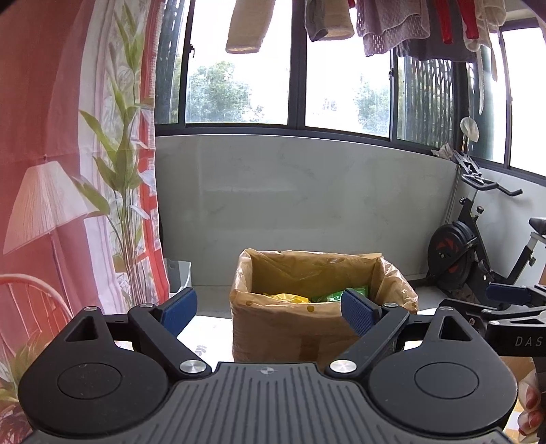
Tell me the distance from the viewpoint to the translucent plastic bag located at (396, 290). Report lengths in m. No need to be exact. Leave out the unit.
0.4

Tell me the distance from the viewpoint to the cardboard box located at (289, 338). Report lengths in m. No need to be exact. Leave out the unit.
0.4

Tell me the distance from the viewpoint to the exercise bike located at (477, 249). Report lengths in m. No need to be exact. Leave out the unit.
1.2

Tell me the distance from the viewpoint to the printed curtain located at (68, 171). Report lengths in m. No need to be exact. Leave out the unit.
0.4

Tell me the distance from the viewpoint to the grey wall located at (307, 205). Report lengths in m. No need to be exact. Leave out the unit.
1.6

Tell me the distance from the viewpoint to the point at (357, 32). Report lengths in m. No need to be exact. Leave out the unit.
1.1

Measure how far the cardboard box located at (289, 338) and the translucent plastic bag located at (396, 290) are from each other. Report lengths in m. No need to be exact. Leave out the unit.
0.2

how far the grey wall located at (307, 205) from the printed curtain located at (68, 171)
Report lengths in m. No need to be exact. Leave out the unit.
1.4

